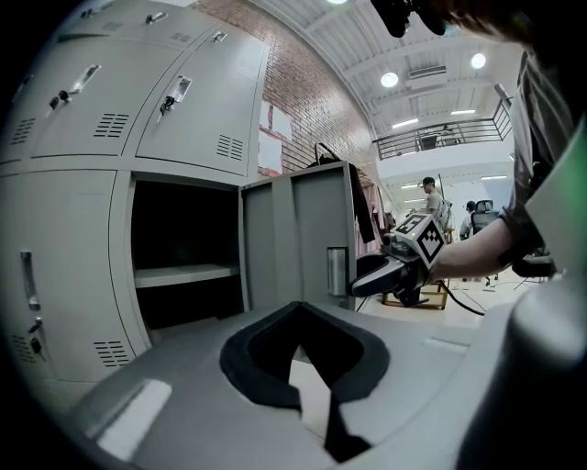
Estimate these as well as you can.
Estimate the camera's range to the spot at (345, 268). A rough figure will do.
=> 23 cm
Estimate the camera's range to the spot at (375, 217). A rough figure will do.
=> 144 cm
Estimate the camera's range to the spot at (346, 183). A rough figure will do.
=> 23 cm
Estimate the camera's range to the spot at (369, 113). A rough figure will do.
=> 372 cm
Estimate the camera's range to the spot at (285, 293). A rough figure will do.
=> 28 cm
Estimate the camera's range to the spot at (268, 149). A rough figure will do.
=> 89 cm
